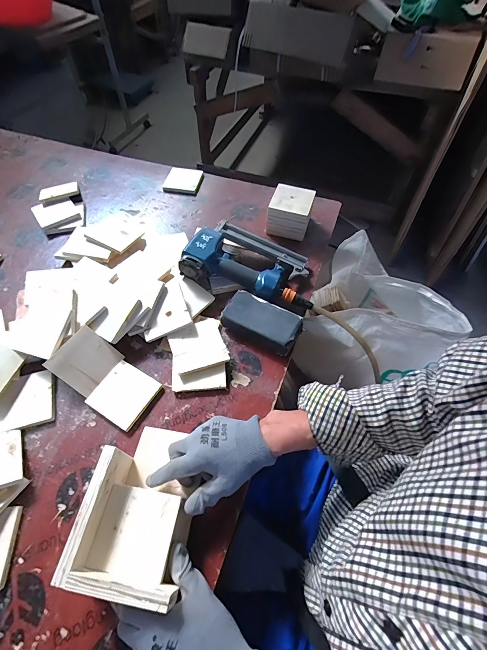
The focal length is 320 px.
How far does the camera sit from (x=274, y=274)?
62.6 centimetres

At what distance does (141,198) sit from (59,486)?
25.17 inches

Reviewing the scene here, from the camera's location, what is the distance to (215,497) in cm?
40.3

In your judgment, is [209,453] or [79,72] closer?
[209,453]

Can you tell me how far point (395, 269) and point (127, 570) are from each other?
1.624 meters

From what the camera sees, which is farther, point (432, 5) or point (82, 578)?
point (432, 5)

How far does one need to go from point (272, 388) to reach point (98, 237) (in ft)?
1.539

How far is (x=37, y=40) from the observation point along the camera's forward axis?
3.485 feet

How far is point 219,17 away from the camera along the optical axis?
1.131m

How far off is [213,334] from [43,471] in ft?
1.080

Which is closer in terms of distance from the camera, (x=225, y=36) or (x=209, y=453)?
(x=209, y=453)

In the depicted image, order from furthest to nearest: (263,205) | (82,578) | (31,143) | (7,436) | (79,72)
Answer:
1. (79,72)
2. (31,143)
3. (263,205)
4. (7,436)
5. (82,578)

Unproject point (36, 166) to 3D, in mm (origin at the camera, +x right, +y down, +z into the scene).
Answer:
(-556, -426, 852)

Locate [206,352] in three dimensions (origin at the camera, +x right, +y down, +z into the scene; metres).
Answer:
(-0.063, 0.047, 0.548)

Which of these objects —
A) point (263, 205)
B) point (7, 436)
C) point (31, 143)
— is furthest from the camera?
point (31, 143)

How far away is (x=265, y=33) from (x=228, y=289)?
98.4 centimetres

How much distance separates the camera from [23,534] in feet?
1.405

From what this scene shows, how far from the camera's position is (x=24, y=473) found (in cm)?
46.2

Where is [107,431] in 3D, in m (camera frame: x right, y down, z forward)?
(-0.216, 0.168, 0.502)

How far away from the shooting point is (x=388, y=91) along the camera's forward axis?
3.872 feet

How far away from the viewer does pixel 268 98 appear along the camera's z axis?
128.1cm

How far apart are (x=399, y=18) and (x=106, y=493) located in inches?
59.55

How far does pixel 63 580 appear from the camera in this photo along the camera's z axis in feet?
1.085
